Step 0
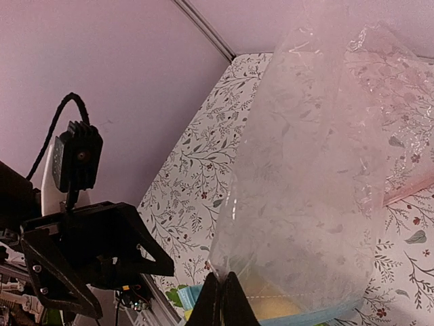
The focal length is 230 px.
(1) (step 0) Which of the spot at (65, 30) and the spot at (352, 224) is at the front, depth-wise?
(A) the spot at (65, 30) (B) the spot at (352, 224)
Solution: (B) the spot at (352, 224)
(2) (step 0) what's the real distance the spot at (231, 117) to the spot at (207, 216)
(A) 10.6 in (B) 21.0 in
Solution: (A) 10.6 in
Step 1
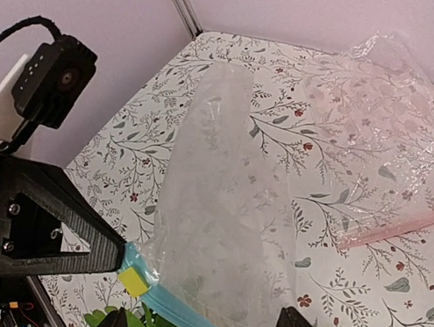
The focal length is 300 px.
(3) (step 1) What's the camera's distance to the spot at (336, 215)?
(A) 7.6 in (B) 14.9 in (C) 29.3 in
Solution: (B) 14.9 in
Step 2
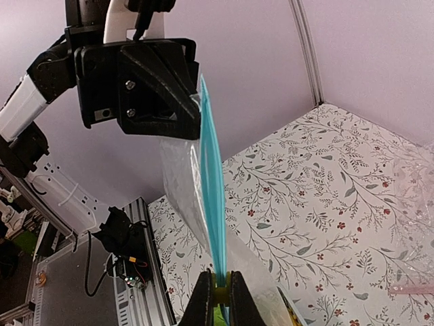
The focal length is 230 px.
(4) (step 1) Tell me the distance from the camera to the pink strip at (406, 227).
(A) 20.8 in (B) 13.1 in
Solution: (B) 13.1 in
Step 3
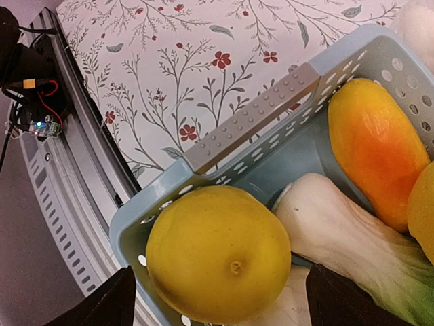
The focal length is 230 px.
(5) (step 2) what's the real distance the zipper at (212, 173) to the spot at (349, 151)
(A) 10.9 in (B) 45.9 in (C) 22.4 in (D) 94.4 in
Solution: (C) 22.4 in
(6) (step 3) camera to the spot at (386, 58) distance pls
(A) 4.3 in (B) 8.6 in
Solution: (A) 4.3 in
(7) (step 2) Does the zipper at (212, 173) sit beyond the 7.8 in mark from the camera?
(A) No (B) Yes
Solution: (A) No
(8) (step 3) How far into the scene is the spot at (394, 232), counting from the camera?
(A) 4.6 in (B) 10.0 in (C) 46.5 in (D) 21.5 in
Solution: (A) 4.6 in
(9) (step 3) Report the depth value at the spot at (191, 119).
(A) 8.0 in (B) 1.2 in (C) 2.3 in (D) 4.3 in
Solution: (A) 8.0 in
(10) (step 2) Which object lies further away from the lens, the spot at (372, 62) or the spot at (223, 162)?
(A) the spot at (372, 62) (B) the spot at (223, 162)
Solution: (B) the spot at (223, 162)
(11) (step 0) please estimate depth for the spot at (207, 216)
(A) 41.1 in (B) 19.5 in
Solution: (B) 19.5 in
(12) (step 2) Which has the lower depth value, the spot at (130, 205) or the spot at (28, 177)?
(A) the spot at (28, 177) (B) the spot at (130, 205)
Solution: (A) the spot at (28, 177)
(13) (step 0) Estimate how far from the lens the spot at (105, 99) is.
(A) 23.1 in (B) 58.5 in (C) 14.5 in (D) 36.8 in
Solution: (A) 23.1 in
